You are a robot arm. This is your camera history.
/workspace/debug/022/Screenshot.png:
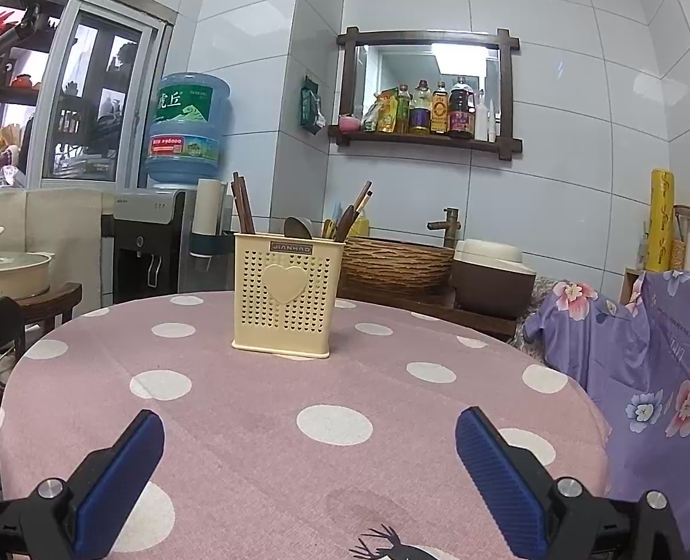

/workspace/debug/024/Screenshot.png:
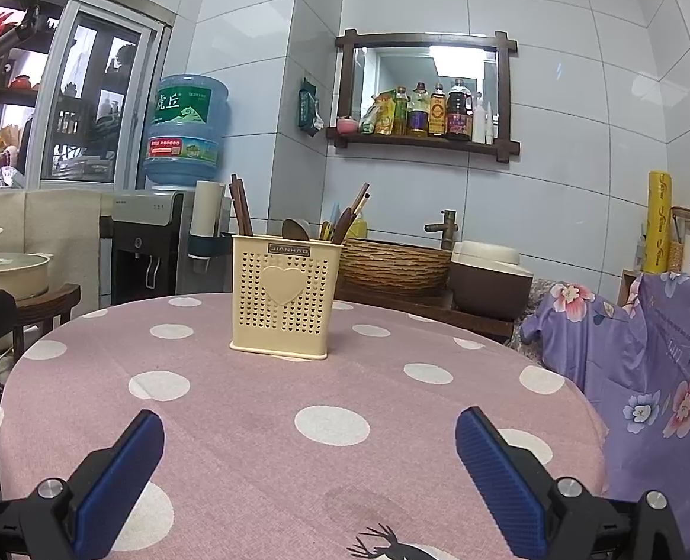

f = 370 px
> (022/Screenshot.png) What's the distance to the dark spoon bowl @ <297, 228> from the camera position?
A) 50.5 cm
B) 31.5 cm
A) 50.5 cm
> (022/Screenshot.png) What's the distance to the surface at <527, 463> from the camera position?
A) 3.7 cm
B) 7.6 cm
B) 7.6 cm
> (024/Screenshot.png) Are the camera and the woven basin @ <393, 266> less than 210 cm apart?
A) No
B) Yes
B) Yes
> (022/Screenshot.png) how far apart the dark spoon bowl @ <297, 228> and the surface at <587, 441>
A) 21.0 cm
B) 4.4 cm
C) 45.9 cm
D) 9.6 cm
C) 45.9 cm
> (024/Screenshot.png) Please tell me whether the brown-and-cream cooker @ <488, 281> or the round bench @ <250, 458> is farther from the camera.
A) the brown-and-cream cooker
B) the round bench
A) the brown-and-cream cooker
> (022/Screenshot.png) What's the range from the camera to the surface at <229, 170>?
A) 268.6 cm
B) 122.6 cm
B) 122.6 cm
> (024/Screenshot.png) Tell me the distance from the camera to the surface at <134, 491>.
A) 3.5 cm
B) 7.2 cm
B) 7.2 cm
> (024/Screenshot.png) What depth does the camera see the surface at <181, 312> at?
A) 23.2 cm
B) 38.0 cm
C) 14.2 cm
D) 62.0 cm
D) 62.0 cm
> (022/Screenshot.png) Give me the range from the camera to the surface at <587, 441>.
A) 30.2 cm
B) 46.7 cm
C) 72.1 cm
A) 30.2 cm
